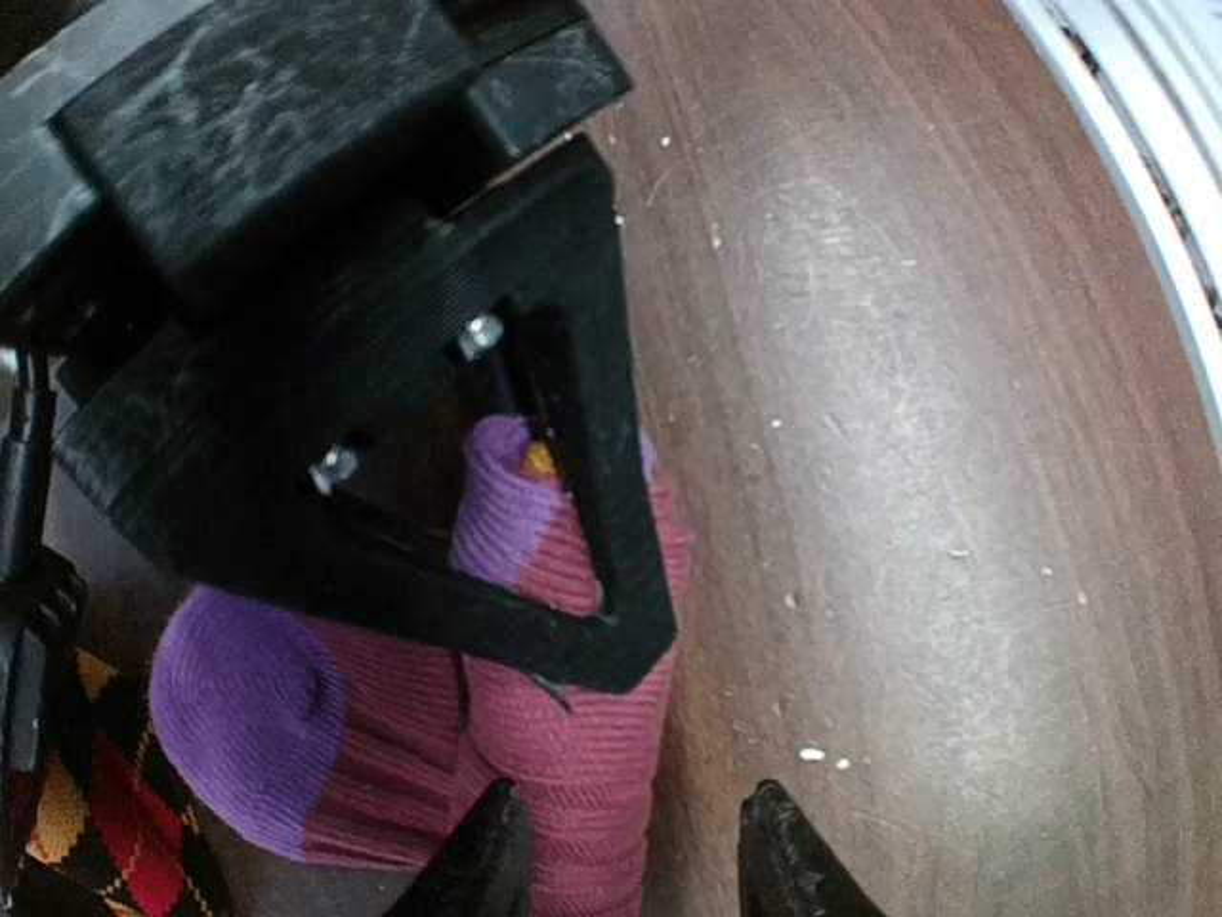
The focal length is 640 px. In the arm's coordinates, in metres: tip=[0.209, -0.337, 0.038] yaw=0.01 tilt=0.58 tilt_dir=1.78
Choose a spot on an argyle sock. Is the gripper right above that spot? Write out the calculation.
Argyle sock: pixel (117, 830)
Spot straight below the gripper: (642, 791)
Gap right in the image ≈ -0.124 m
Gap up in the image ≈ -0.030 m
Image right, in the arm's axes = (cos(yaw), sin(yaw)) = (cos(0.01), sin(0.01)) = (1.000, 0.010)
Image up, in the arm's axes = (-sin(yaw), cos(yaw)) = (-0.010, 1.000)
Move = gap right × image right + gap up × image up = -0.124 × (1.000, 0.010) + (-0.030) × (-0.010, 1.000) = (-0.124, -0.031) m
Target = tip + move = (0.209, -0.337) + (-0.124, -0.031) = (0.085, -0.368) m
Distance to move = √((-0.124)² + (-0.031)²) = 0.128 m
Lined up (within 0.02 m)? 0.128 ≥ 0.02, so no
